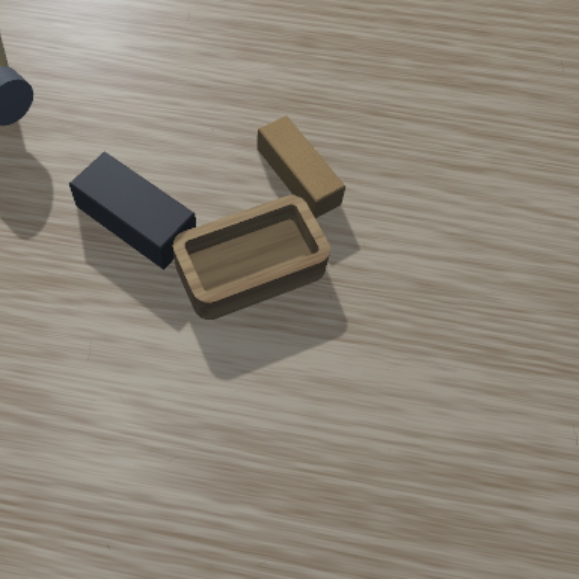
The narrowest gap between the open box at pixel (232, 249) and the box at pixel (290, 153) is 0.6 cm.
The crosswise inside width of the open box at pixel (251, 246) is 3.2 cm.
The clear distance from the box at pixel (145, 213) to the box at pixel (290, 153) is 6.0 cm.
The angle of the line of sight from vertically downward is 28°.
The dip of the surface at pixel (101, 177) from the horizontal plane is 0°.
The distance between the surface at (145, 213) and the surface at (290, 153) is 8.9 cm.
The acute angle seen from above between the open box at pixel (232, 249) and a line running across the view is 25°.
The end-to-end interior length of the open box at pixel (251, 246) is 6.4 cm.
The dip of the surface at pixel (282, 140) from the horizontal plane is 1°.
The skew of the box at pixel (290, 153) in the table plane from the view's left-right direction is 56°.
